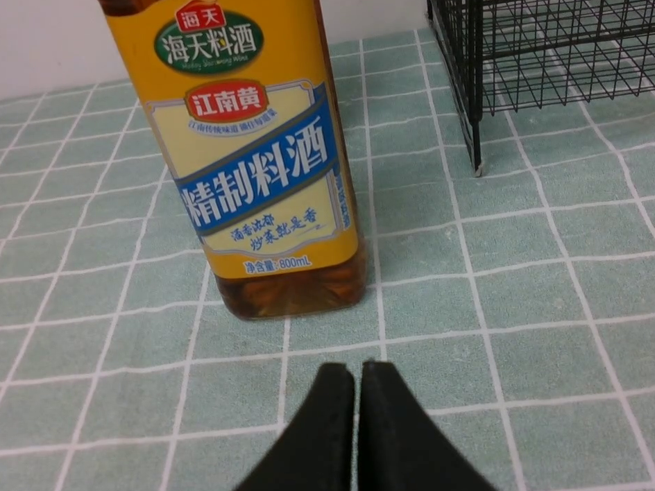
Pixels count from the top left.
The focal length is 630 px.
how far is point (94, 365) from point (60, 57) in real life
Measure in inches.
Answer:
14.1 inches
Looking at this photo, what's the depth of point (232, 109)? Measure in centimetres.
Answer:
24.0 centimetres
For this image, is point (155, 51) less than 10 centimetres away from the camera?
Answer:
no
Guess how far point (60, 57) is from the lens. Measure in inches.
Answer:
22.4 inches
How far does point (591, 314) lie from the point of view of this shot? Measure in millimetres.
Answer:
292 millimetres
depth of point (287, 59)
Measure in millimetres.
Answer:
228 millimetres
